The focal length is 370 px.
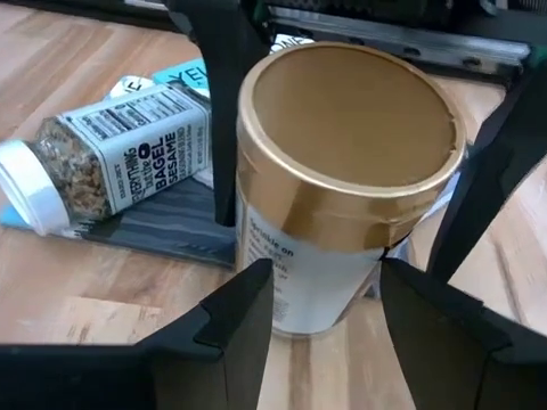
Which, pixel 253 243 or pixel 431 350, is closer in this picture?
pixel 431 350

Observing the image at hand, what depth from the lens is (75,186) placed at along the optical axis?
6.69 inches

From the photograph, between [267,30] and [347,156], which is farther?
[267,30]

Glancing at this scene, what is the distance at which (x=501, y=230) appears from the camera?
23.0cm

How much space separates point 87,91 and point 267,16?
0.21m

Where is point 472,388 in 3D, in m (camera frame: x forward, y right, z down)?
(0.058, 0.032, 0.030)

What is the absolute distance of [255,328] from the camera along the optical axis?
79mm

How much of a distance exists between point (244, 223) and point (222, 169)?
29 millimetres

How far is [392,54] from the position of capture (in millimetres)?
128

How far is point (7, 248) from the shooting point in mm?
185

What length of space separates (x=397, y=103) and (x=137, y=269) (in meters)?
0.14

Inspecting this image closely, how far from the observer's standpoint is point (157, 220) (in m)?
0.20

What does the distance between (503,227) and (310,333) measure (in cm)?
16.0

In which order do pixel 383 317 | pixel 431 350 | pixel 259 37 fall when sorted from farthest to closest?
pixel 383 317 → pixel 259 37 → pixel 431 350

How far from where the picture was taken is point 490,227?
0.23 meters

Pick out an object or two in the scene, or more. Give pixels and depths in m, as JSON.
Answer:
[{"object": "white-capped jar", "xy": [98, 148], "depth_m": 0.171}, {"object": "tan cap", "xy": [350, 125], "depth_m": 0.120}]

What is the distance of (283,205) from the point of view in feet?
0.32

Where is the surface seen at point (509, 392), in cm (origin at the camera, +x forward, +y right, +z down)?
(4.9, 3.3, 2.6)
